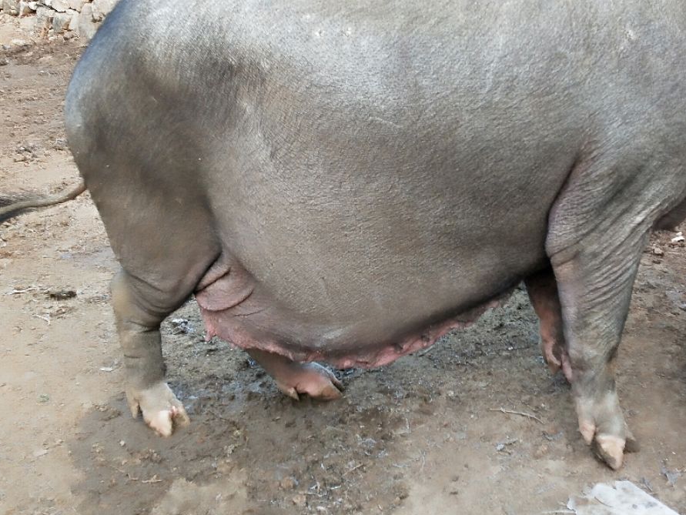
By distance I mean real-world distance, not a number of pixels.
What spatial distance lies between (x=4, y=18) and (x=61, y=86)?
4.07m

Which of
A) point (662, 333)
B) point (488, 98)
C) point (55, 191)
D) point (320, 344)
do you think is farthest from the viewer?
point (55, 191)

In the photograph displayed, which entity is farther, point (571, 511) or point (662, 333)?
point (662, 333)

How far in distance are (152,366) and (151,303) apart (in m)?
0.41

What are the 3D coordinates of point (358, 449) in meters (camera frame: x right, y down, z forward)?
(0.07, 0.75, 3.36)

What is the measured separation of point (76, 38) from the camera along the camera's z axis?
1150 centimetres

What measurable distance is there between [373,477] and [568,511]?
73cm

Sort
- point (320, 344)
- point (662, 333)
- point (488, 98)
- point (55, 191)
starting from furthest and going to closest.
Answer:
point (55, 191) → point (662, 333) → point (320, 344) → point (488, 98)

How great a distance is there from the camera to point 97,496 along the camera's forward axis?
3256mm

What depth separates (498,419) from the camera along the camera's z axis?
341cm

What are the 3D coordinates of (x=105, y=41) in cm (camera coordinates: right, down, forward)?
(-79, -73, 283)

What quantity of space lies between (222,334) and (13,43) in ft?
33.1

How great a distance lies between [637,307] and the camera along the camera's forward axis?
160 inches

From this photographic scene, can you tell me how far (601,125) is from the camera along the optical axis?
2.63m

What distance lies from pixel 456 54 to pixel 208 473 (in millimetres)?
1854

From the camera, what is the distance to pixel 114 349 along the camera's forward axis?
166 inches

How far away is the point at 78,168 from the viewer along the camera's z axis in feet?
9.53

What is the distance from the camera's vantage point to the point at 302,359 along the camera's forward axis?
3.17 metres

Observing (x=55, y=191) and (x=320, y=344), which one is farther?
(x=55, y=191)

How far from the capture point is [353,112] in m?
2.57

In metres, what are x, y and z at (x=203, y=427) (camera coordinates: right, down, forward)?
(-0.56, 0.69, 3.58)

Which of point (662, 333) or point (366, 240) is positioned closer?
point (366, 240)

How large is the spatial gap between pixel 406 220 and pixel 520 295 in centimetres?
197
